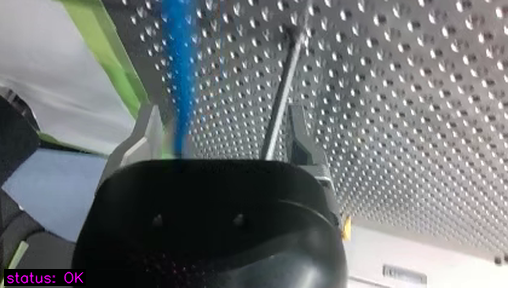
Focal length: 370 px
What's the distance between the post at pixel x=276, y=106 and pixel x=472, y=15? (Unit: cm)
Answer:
approximately 12.1 cm
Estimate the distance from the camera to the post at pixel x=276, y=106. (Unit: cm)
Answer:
approximately 23.6 cm
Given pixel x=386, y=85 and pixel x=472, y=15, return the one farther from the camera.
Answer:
pixel x=386, y=85
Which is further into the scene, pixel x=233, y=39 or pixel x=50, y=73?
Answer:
pixel x=50, y=73
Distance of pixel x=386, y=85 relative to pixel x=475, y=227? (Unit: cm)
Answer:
approximately 33.0 cm
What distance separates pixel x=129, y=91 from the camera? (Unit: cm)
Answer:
approximately 41.0 cm
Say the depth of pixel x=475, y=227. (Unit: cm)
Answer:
approximately 49.6 cm
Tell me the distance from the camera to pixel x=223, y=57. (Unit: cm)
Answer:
approximately 30.5 cm
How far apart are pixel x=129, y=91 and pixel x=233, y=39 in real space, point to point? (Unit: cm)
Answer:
approximately 18.2 cm
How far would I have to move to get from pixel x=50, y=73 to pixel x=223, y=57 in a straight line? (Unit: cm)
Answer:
approximately 26.6 cm
